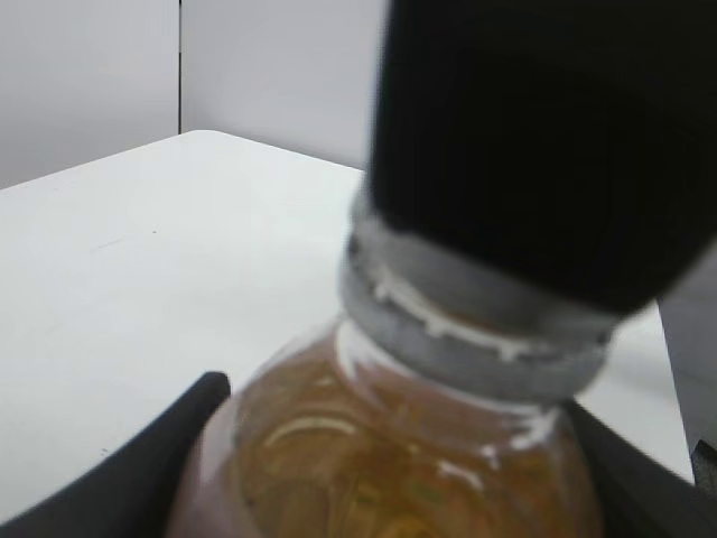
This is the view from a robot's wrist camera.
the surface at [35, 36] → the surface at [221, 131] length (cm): 24.1
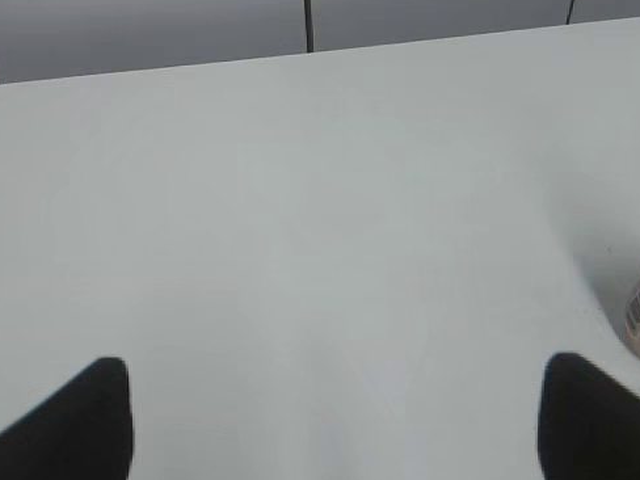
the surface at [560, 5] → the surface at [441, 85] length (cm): 23.6
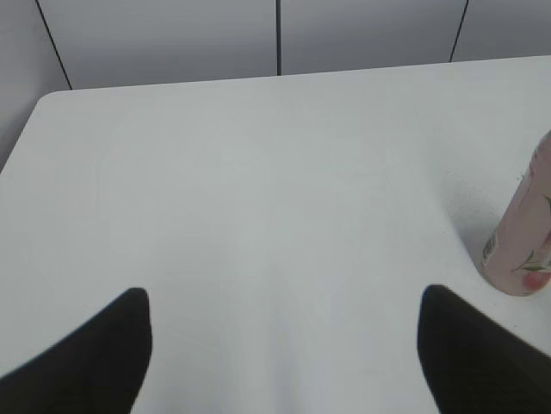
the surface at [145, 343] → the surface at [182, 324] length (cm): 27.3
